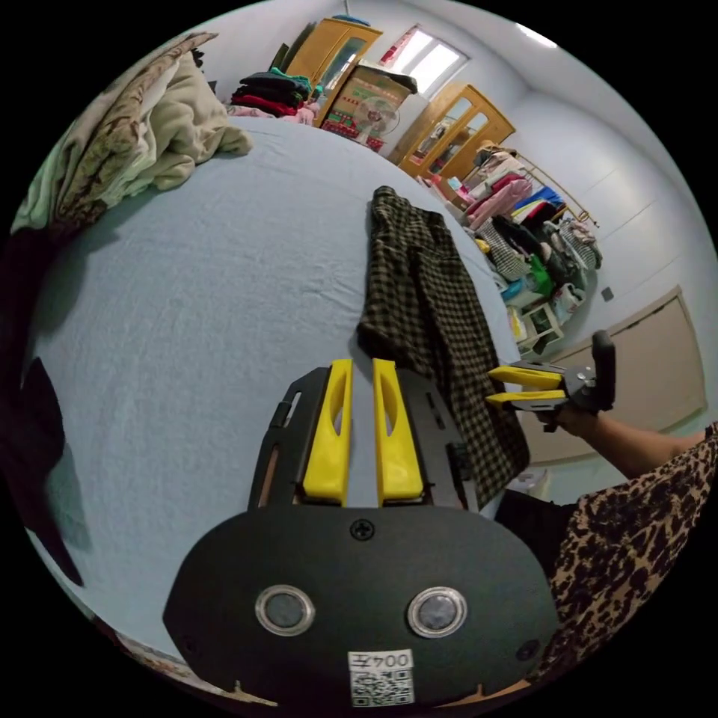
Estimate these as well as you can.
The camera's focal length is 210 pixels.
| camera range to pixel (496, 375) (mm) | 361 |
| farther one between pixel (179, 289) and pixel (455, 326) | pixel (455, 326) |
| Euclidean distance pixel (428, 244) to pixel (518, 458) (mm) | 492 |
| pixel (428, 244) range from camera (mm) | 426 |
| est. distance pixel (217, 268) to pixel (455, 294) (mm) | 430 |
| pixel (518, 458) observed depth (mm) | 318 |
